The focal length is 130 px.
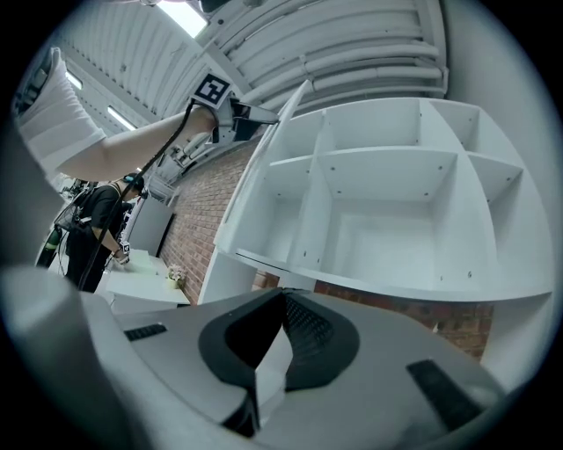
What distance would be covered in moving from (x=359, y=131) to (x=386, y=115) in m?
0.144

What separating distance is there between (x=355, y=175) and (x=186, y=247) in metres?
1.581

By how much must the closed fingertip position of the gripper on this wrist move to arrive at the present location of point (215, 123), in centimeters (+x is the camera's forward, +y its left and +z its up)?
(12.3, 13.6, 26.7)

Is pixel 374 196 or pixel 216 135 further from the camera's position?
pixel 374 196

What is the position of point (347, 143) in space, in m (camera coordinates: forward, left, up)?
(0.579, -0.333, 0.402)

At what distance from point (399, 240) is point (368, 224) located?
0.414 feet

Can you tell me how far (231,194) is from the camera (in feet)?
3.703

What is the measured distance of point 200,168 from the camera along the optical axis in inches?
85.73

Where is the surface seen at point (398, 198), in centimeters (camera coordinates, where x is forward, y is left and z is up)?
(39.4, -42.9, 9.0)

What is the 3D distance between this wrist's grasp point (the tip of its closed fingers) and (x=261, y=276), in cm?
60.2

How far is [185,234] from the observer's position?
1.359m

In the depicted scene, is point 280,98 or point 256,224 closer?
point 256,224

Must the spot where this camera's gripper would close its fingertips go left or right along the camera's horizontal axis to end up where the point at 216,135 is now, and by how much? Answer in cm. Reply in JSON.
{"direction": "left", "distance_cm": 13.9}

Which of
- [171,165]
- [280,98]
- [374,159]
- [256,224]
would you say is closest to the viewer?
[374,159]

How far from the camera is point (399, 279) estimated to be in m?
0.326

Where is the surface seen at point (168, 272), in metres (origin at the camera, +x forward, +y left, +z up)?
(0.946, 1.034, -0.449)

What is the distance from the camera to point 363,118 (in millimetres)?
428

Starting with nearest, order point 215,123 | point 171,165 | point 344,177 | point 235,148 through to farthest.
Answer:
1. point 215,123
2. point 344,177
3. point 235,148
4. point 171,165

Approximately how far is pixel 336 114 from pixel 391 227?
51.4cm

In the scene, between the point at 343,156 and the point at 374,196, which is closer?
the point at 343,156

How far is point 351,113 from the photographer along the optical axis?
432 mm

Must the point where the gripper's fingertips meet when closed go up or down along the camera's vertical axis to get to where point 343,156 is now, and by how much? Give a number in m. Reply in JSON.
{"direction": "up", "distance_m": 0.238}

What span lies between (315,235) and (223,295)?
1.315ft

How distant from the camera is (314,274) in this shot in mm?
240

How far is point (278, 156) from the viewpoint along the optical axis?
666 millimetres

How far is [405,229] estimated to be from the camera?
36.5cm

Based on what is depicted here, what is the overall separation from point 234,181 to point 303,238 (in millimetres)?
1120
